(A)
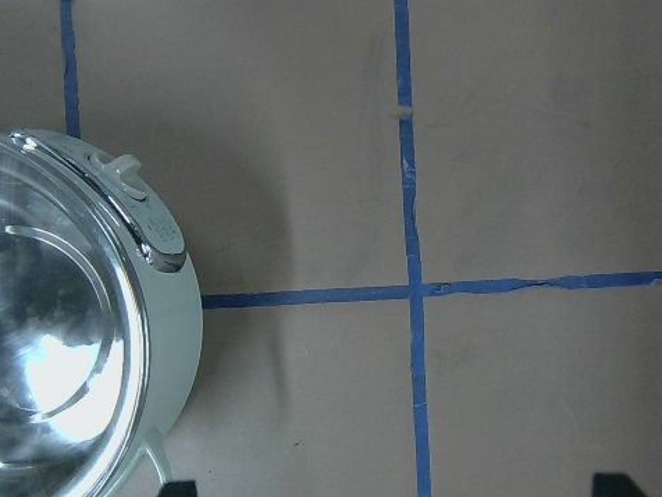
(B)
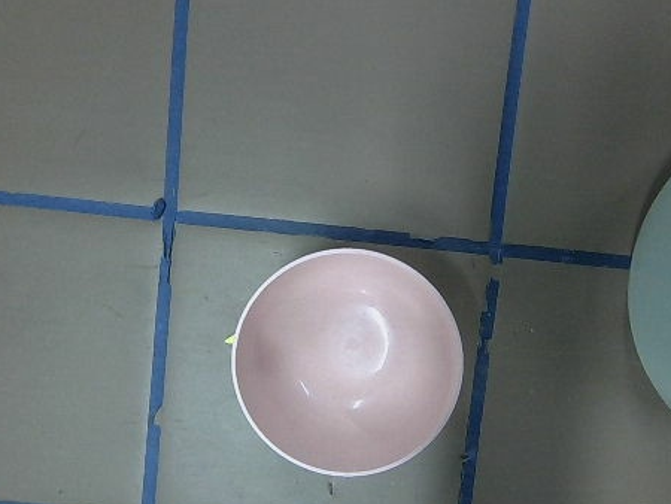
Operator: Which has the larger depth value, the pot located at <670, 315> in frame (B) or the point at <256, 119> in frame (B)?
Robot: point at <256, 119> in frame (B)
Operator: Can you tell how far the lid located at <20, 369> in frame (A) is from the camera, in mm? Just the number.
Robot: 437
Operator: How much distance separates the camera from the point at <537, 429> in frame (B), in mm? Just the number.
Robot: 500
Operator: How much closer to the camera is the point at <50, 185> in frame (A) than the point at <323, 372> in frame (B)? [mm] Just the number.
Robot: 156
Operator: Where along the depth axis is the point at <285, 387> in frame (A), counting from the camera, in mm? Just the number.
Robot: 472
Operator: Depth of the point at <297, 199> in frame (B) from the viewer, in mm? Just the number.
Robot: 504
